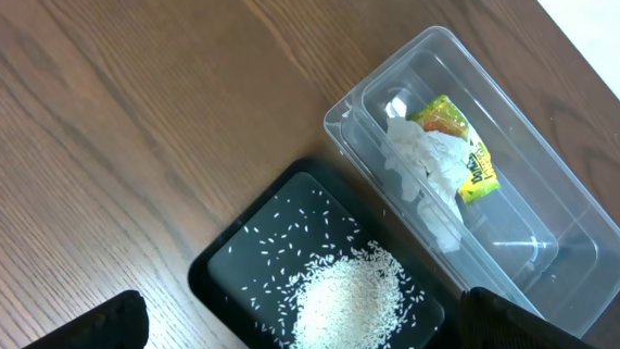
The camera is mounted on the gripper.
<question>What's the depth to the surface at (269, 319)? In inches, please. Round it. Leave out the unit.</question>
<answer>15</answer>
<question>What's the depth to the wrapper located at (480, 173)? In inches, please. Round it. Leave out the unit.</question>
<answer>16</answer>
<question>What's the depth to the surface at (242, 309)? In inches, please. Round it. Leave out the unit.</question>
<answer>15</answer>
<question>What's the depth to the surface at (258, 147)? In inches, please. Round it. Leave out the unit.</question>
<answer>16</answer>
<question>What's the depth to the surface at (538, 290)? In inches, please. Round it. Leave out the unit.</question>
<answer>17</answer>
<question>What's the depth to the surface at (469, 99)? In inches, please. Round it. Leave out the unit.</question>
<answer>18</answer>
